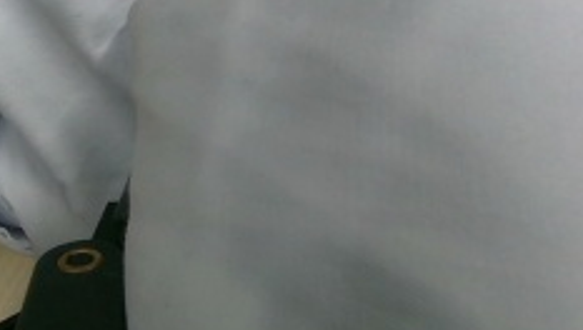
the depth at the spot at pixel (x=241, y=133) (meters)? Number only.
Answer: 0.074
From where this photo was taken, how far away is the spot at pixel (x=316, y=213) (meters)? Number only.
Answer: 0.067
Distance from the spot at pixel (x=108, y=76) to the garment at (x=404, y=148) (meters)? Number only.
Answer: 0.057
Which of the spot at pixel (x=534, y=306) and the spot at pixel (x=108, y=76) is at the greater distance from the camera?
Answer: spot at pixel (x=108, y=76)
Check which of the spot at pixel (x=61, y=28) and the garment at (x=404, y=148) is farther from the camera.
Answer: spot at pixel (x=61, y=28)
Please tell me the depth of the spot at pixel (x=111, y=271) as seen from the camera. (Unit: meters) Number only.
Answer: 0.078
